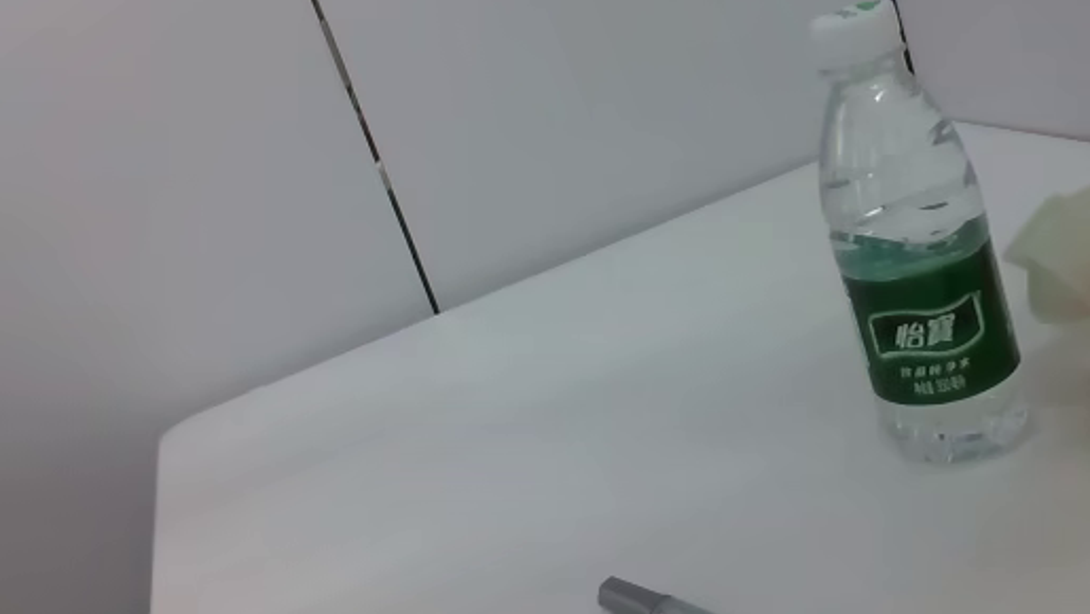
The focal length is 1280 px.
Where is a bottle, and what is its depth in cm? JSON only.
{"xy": [904, 206], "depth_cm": 46.4}
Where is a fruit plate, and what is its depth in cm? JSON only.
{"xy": [1074, 248], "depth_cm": 55.2}
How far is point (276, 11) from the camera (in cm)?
84.2
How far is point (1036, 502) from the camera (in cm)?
46.3
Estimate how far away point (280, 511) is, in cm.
65.5
